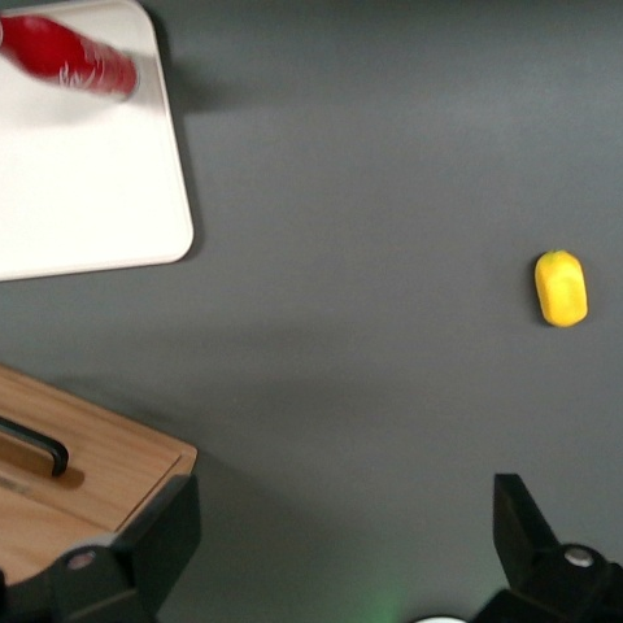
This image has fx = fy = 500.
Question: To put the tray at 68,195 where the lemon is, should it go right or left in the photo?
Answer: right

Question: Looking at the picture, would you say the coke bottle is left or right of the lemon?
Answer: left

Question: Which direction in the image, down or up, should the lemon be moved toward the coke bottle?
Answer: up

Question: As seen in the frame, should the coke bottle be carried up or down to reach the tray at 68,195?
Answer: down

